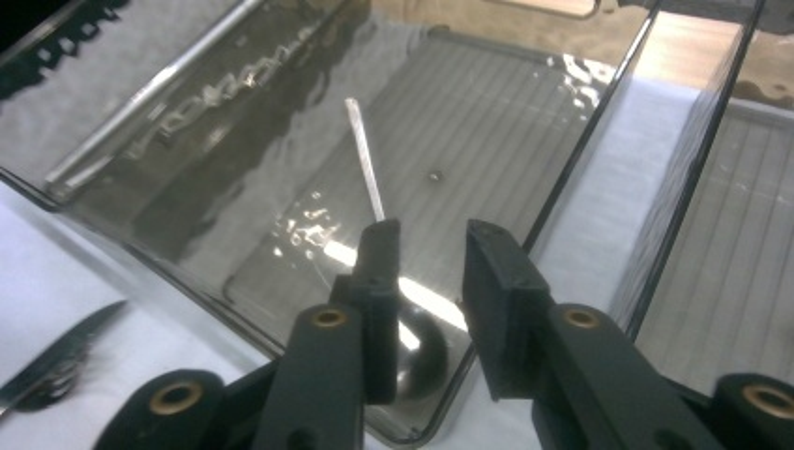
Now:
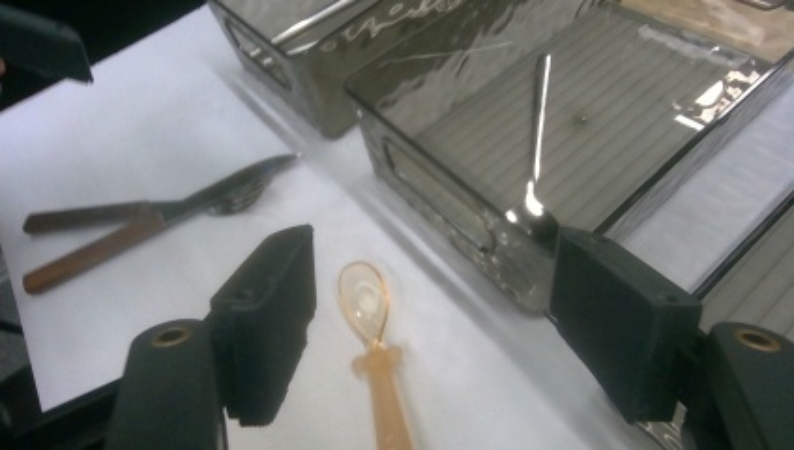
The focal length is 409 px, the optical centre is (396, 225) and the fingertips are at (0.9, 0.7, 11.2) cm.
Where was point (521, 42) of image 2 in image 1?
[355, 97]
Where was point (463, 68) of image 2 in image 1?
[291, 151]
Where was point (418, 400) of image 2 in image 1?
out of view
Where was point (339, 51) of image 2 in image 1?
[129, 176]
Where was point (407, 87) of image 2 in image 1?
[223, 199]
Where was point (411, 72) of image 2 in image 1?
[221, 184]
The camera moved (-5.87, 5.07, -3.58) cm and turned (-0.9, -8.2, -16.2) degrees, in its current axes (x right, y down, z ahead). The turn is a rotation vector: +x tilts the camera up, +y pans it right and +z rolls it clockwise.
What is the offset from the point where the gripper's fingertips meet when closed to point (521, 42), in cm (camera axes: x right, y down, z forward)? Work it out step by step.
Match in image 1: (355, 97)
Lens distortion: small
Without the rotation = (355, 97) rotated by (0.9, 8.2, 16.2) degrees = (451, 92)
Parallax in x = 451 − 521 = -70 px
Pixels from centre = 451 − 396 = 55 px
Depth = (focal length × move right − pixels from centre × move ahead) / parallax = (409 × (-5.87) − 55 × (-3.58)) / (-70) = (-2400.83 − (-196.9)) / (-70) = -2203.93 / (-70) = 31.5 cm
Right of the camera ≈ 9.7 cm
Down from the camera ≈ -14.2 cm
From the fingertips = (right, down, depth) − fingertips = (9.7, -14.2, 31.5) − (0.9, 0.7, 11.2) = (8.8, -14.9, 20.3) cm
Between the fingers? no
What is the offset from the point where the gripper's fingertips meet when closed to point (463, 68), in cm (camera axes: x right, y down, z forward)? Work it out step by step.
Match in image 1: (291, 151)
Lens distortion: small
Without the rotation = (291, 151) rotated by (0.9, 8.2, 16.2) degrees = (376, 128)
Parallax in x = 376 − 463 = -87 px
Pixels from centre = 376 − 396 = -20 px
Depth = (focal length × move right − pixels from centre × move ahead) / parallax = (409 × (-5.87) − (-20) × (-3.58)) / (-87) = (-2400.83 − 71.6) / (-87) = -2472.43 / (-87) = 28.4 cm
Right of the camera = (x − centre x) × depth / focal length = (463 − 396) × 28.4 / 409 = 4.7 cm
Down from the camera = (y − centre y) × depth / focal length = (68 − 225) × 28.4 / 409 = -10.9 cm
From the fingertips = (right, down, depth) − fingertips = (4.7, -10.9, 28.4) − (0.9, 0.7, 11.2) = (3.8, -11.6, 17.2) cm
Between the fingers? no
